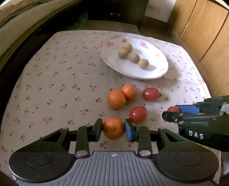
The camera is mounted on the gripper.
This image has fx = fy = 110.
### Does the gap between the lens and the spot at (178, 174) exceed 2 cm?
Yep

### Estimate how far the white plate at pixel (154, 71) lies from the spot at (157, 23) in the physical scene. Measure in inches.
Approx. 51.9 in

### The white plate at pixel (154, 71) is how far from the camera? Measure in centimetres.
Approx. 26.0 cm

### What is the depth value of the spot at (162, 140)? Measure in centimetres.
Approx. 7.5 cm

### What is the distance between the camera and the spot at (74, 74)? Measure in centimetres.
Approx. 23.1 cm

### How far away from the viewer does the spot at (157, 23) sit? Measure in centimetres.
Approx. 109.0 cm

